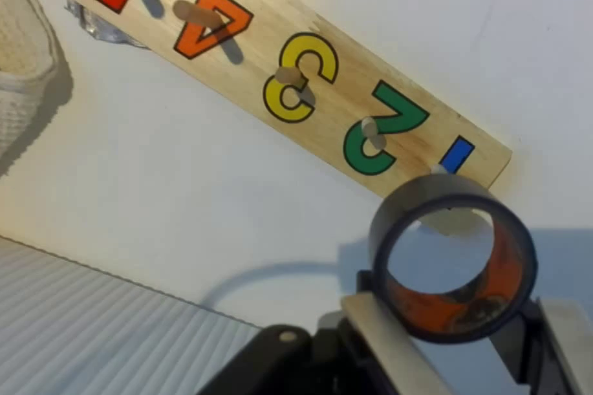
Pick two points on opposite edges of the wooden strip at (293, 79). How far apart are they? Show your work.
True size ≈ 5.3 cm
Edge pixels: (266, 122), (330, 24)
Size in pixels = √((330 − 266)² + (122 − 24)²) = 117 px
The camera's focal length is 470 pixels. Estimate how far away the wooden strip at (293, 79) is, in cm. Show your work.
Depth = focal length × true size ÷ size in pixels = 470 × 5.3 ÷ 117 = 21.3 cm
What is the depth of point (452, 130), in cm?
22.2
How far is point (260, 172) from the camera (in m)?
0.245
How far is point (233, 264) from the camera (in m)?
0.264
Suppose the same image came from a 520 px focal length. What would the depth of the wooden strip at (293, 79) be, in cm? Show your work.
Depth = focal length × true size ÷ size in pixels = 520 × 5.3 ÷ 117 = 23.6 cm
